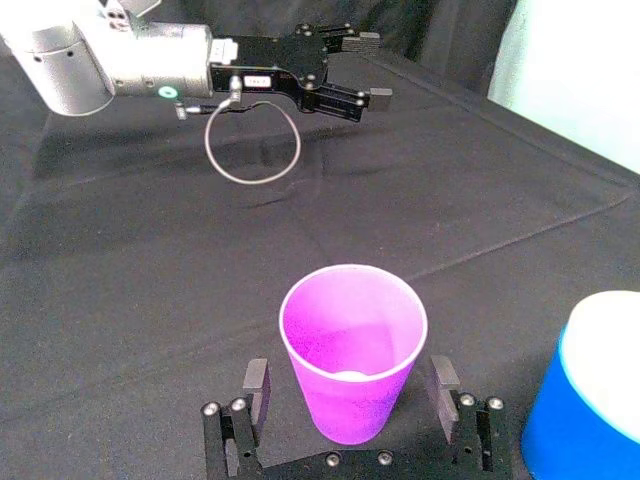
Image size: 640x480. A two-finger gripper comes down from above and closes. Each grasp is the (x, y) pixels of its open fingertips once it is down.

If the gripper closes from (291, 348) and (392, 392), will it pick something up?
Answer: No

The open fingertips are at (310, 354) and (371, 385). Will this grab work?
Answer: No

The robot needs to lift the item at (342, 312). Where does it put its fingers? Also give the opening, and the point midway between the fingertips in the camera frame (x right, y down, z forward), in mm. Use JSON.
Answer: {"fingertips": [[262, 344], [441, 356]], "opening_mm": 85, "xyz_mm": [13, 50, 188]}

